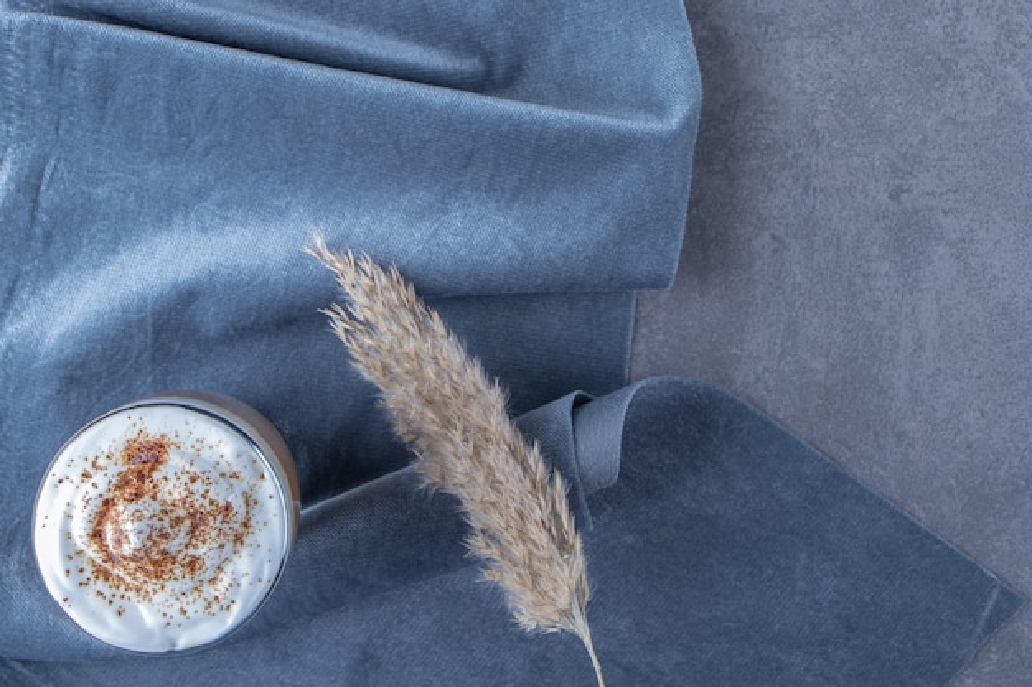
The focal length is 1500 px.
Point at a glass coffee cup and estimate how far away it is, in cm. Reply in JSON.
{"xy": [168, 521], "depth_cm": 44.2}
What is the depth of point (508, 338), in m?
0.534
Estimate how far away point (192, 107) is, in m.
0.482
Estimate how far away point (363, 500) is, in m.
0.508
